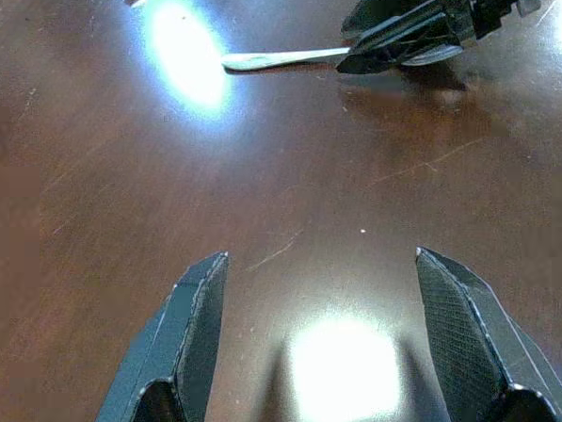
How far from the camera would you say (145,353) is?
0.070 meters

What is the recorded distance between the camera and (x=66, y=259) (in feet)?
0.733

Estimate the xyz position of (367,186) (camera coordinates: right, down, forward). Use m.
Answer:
(0.048, -0.013, 0.210)

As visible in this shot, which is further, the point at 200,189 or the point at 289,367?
the point at 200,189

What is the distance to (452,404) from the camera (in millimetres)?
84

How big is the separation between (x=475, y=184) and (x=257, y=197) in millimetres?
119

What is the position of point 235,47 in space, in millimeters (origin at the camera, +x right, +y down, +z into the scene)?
(-36, -128, 298)

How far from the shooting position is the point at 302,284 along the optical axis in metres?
0.187

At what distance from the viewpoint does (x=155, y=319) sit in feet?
0.255

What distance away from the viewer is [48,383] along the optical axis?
0.186m

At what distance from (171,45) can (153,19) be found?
1.97 inches

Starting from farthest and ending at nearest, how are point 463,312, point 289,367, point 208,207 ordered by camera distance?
point 208,207 → point 289,367 → point 463,312

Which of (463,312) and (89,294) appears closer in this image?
(463,312)

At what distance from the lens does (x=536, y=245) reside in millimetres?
176

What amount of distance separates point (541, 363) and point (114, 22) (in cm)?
40.4

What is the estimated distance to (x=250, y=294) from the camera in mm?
190

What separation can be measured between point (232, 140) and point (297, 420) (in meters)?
0.166

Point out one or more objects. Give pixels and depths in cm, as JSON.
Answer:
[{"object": "spoon", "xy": [281, 57], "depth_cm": 27.4}]
